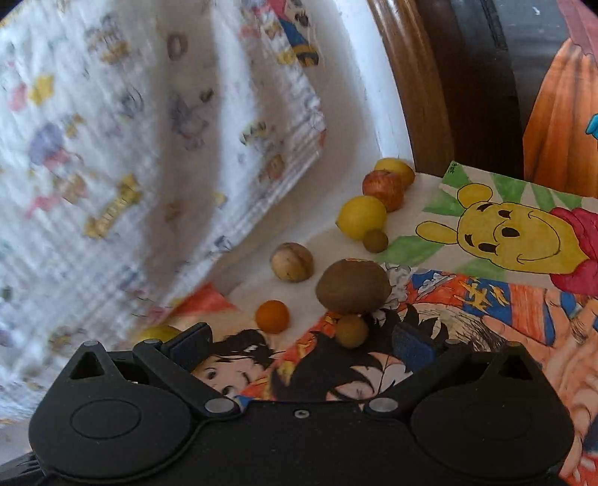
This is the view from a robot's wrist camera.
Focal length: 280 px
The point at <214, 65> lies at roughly 24 centimeters from the camera.
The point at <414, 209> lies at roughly 36 centimeters from the camera.
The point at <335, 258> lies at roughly 33 centimeters from the camera.
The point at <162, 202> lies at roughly 24 centimeters from the camera.
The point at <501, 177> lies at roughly 33 centimeters from the camera.
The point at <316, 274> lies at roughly 32 centimeters from the camera.
